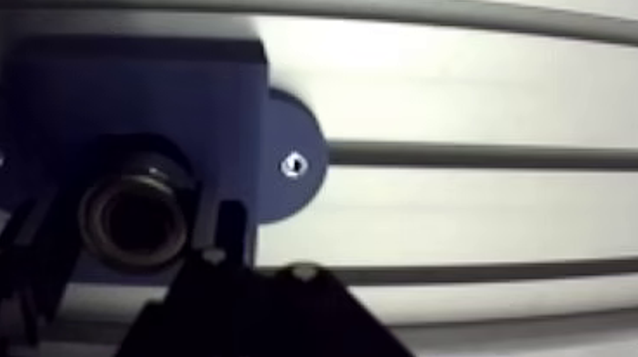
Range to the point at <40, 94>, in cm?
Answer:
17 centimeters
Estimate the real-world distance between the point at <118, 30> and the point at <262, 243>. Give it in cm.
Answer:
9 centimeters
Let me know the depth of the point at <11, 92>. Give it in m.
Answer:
0.18 meters
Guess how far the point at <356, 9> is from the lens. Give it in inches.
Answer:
8 inches
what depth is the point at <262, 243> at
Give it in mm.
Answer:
232 millimeters
